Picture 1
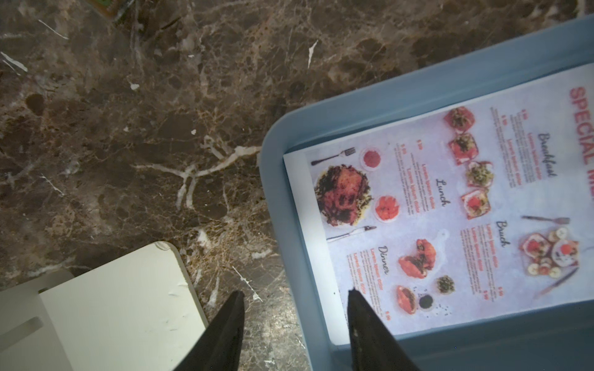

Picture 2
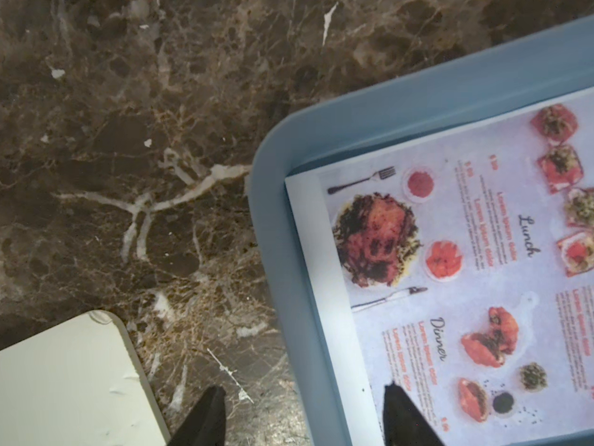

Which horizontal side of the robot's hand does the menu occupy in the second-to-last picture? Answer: right
